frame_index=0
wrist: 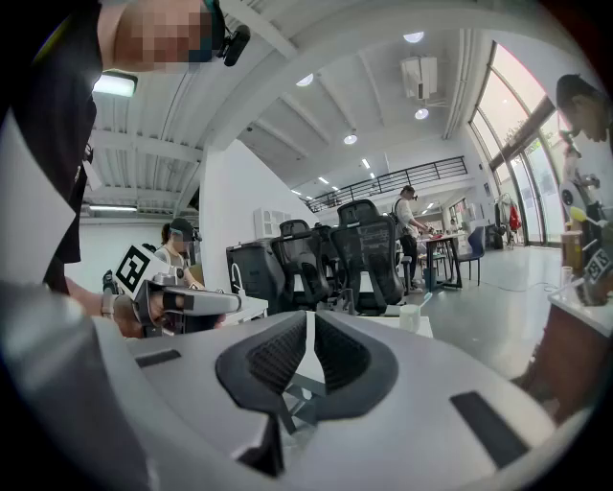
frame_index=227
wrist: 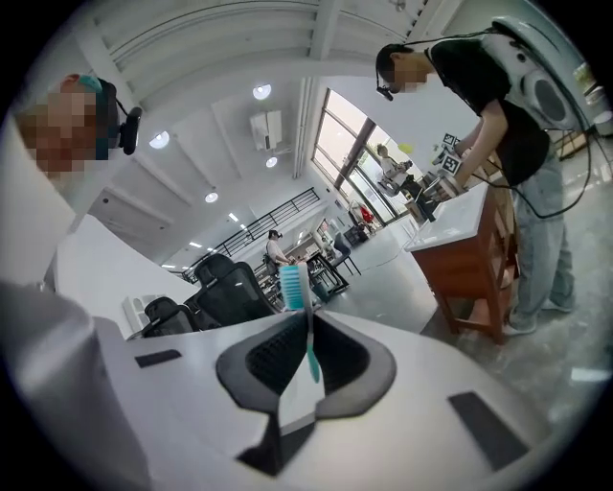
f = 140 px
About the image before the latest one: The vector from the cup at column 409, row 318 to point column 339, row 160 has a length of 7.0 meters.
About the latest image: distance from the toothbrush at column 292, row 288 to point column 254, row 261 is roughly 6.6 meters
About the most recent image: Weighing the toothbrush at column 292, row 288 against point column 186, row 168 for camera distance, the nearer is the toothbrush at column 292, row 288.
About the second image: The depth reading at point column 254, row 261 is 6.1 meters.
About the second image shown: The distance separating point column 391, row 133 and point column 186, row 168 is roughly 6.7 meters.
